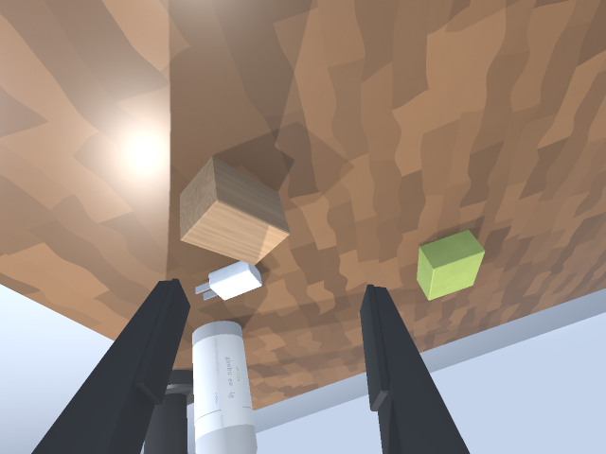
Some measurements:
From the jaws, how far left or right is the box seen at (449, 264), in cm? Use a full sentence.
I need to move sideways to line up with the box seen at (449, 264), and the move is 14.7 cm to the right.

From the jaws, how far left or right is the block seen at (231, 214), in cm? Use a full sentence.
I need to move sideways to line up with the block seen at (231, 214), and the move is 3.1 cm to the left.

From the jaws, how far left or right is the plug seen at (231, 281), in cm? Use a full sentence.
I need to move sideways to line up with the plug seen at (231, 281), and the move is 5.1 cm to the left.

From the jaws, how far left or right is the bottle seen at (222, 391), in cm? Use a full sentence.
I need to move sideways to line up with the bottle seen at (222, 391), and the move is 6.4 cm to the left.

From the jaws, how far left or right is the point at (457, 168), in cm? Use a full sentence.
I need to move sideways to line up with the point at (457, 168), and the move is 13.0 cm to the right.

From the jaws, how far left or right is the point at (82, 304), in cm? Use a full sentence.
I need to move sideways to line up with the point at (82, 304), and the move is 17.2 cm to the left.

